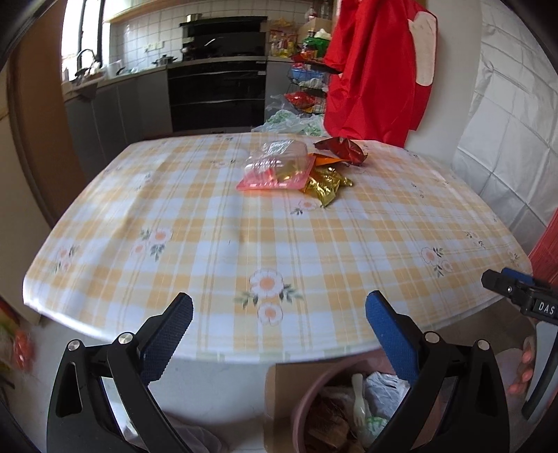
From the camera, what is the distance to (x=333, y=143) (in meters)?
0.467

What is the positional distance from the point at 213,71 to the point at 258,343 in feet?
6.625

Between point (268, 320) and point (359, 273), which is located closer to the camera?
point (268, 320)

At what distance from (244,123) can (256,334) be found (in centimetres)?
201.7

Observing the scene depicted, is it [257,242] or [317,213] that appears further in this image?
[317,213]

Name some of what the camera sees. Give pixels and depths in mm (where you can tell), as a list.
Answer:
- red garment (377, 70): 451 mm
- pink tray (275, 167): 352 mm
- orange wrapper (326, 160): 412 mm
- dark red packet (344, 149): 469 mm
- checked table (279, 251): 280 mm
- white quilted wall (515, 139)

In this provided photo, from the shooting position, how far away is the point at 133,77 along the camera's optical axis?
119.3cm

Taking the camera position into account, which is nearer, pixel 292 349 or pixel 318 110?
pixel 292 349

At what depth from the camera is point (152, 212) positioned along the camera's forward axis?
319 millimetres

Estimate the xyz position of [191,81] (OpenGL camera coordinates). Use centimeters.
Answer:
(-76.0, 133.8, -145.5)

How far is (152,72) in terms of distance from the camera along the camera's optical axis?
1.281m

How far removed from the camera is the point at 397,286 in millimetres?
247

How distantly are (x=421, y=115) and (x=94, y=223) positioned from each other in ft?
3.038

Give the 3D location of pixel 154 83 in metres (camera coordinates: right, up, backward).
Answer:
(-1.114, 1.349, -1.359)

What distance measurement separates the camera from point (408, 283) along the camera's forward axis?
0.250 m

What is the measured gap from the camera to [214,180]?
39.3cm

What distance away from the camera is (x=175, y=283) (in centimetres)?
23.1

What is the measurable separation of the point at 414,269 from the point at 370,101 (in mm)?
534
